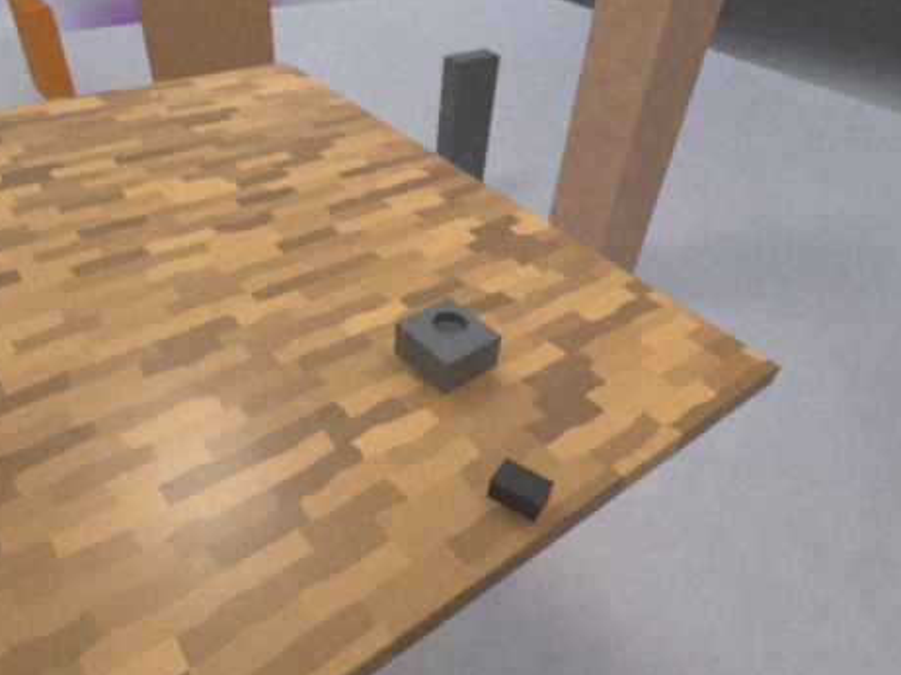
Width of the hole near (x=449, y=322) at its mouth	4 cm
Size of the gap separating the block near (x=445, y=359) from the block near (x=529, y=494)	11 cm
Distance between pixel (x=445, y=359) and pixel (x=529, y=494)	16 cm
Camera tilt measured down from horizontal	40 degrees
